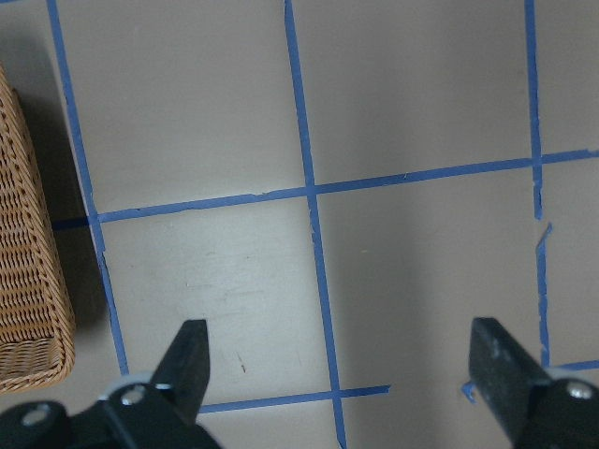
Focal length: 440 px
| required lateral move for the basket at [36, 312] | Left. |
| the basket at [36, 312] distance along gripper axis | 288 mm. |
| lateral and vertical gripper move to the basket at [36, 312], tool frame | Left by 312 mm, down by 122 mm. |
